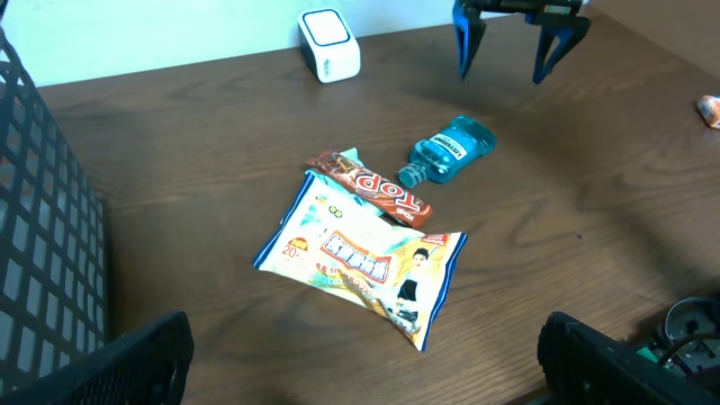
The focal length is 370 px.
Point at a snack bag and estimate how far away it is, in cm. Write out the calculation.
Location: (374, 262)
Edges: (287, 214), (446, 294)
Span in pixels = sqrt((446 - 287)^2 + (294 - 214)^2) = 178 px
True span ≈ 20.6 cm
Depth = focal length * true span / span in pixels = 370 * 20.6 / 178 = 42.8 cm
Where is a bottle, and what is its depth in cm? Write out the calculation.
Location: (464, 142)
Edges: (433, 137), (456, 172)
Span in pixels = sqrt((456 - 433)^2 + (172 - 137)^2) = 42 px
True span ≈ 6.3 cm
Depth = focal length * true span / span in pixels = 370 * 6.3 / 42 = 55.5 cm
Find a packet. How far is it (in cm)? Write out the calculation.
Location: (363, 181)
Edges: (319, 156), (426, 219)
Span in pixels = sqrt((426 - 319)^2 + (219 - 156)^2) = 124 px
True span ≈ 16.8 cm
Depth = focal length * true span / span in pixels = 370 * 16.8 / 124 = 50.1 cm
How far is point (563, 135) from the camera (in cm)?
63.9
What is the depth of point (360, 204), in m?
0.473
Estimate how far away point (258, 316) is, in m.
0.406
